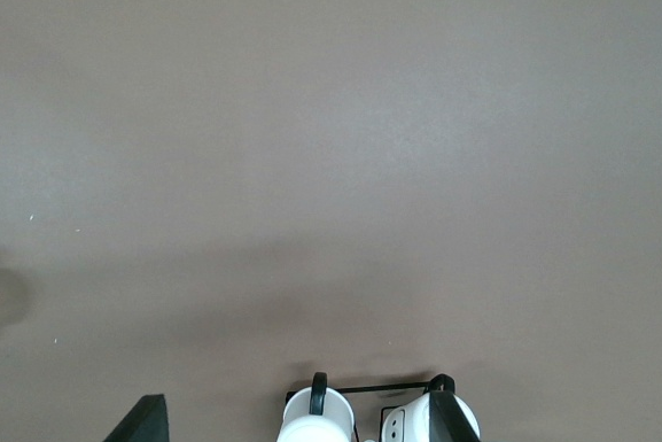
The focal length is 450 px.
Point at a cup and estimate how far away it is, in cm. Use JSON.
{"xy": [314, 440], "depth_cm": 50.4}
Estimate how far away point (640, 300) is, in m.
0.62
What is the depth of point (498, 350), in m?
0.64
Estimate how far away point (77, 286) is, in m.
0.65
